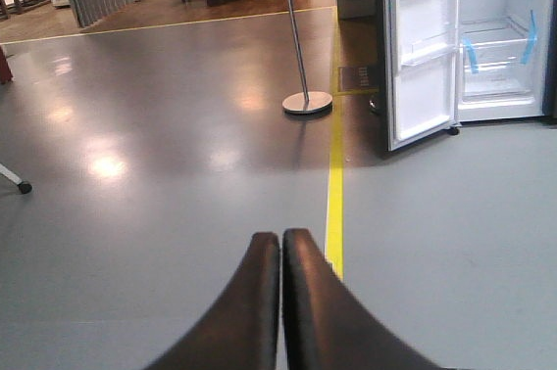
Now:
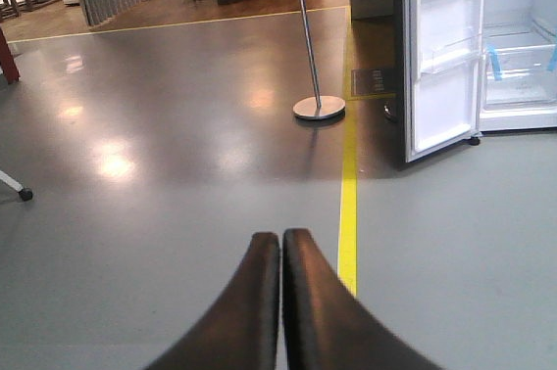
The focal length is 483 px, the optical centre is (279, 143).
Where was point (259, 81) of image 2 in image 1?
[249, 79]
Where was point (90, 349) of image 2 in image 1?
[93, 325]
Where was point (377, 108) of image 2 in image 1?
[362, 102]
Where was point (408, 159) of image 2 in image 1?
[391, 147]
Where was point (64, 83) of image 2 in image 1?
[56, 83]
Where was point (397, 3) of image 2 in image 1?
[378, 0]
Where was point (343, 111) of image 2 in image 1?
[330, 105]
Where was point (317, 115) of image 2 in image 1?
[305, 109]
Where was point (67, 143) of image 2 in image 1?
[62, 139]
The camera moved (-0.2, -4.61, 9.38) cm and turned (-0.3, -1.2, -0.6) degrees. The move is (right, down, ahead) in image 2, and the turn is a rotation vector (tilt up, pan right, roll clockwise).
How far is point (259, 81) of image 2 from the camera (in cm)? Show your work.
Same point in image 1: (249, 79)
Lens distortion: small
Without the rotation = (249, 79) rotated by (0.3, 1.2, 0.6) degrees = (260, 76)
Parallax in y = 76 - 81 = -5 px, too small to triangulate
Estimated depth ≈ 300.6 cm
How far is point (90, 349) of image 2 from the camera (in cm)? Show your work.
Same point in image 1: (93, 325)
Lens distortion: small
Without the rotation = (93, 325) rotated by (0.3, 1.2, 0.6) degrees = (103, 319)
Parallax in y = 319 - 349 = -30 px
Pixels from centre = 319 - 143 = 176 px
Depth = (focal length * move down - pixels from centre * move ahead) / parallax = (483 * (-4.61) - 176 * 9.38) / (-30) = (-2226.63 - 1650.88) / (-30) = -3877.51 / (-30) = 129.3 cm
